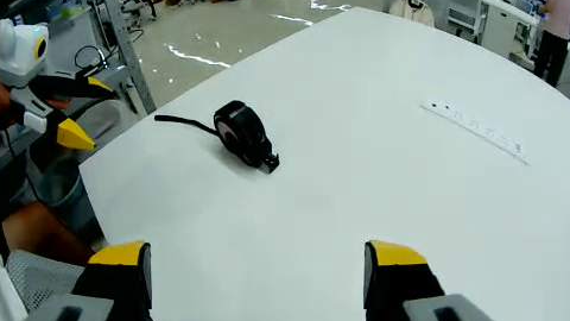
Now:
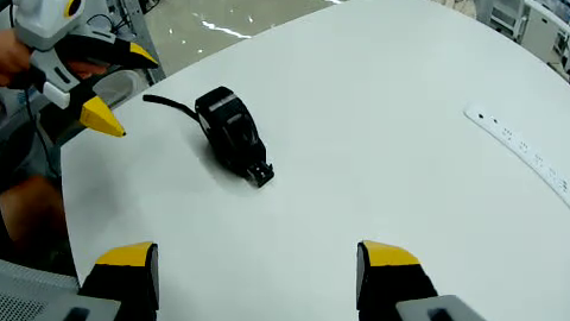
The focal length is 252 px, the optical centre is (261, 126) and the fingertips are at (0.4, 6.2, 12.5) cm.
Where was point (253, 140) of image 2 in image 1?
[263, 138]
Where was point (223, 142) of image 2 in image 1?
[243, 141]
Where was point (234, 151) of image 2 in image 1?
[251, 147]
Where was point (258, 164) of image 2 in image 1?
[267, 156]
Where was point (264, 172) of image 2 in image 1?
[272, 161]
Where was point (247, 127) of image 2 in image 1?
[259, 128]
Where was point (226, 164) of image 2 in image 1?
[243, 159]
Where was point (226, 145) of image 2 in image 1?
[245, 143]
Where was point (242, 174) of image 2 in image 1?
[256, 164]
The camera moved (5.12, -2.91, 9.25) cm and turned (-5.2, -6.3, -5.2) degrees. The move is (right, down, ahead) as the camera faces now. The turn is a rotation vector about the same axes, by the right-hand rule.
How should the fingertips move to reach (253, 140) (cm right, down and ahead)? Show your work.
Same point in image 1: (263, 138)
Lens distortion: small
Corrected for the turn = (263, 138) rotated by (5.2, 6.3, 5.2) degrees = (291, 117)
Shift in x = 291 - 253 = 38 px
Pixels from centre = 291 - 261 = 30 px
Depth = (focal length * move right - pixels from centre * move ahead) / shift = (252 * 5.12 - 30 * 9.25) / 38 = (1290.24 - 277.5) / 38 = 1012.74 / 38 = 26.7 cm
Right of the camera = (x - centre x) * depth / focal length = (253 - 261) * 26.7 / 252 = -0.8 cm
Down from the camera = (y - centre y) * depth / focal length = (140 - 126) * 26.7 / 252 = 1.5 cm
From the fingertips = (right, down, depth) - fingertips = (-0.8, 1.5, 26.7) - (0.4, 6.2, 12.5) = (-1.2, -4.7, 14.2) cm
Between the fingers? no
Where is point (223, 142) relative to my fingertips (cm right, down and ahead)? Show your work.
Same point in image 1: (243, 141)
Lens distortion: small
Corrected for the turn = (243, 141) rotated by (5.2, 6.3, 5.2) degrees = (270, 118)
Shift in x = 270 - 223 = 47 px
Pixels from centre = 270 - 261 = 9 px
Depth = (focal length * move right - pixels from centre * move ahead) / shift = (252 * 5.12 - 9 * 9.25) / 47 = (1290.24 - 83.25) / 47 = 1206.99 / 47 = 25.7 cm
Right of the camera = (x - centre x) * depth / focal length = (223 - 261) * 25.7 / 252 = -3.9 cm
Down from the camera = (y - centre y) * depth / focal length = (142 - 126) * 25.7 / 252 = 1.6 cm
From the fingertips = (right, down, depth) - fingertips = (-3.9, 1.6, 25.7) - (0.4, 6.2, 12.5) = (-4.3, -4.6, 13.2) cm
Between the fingers? no
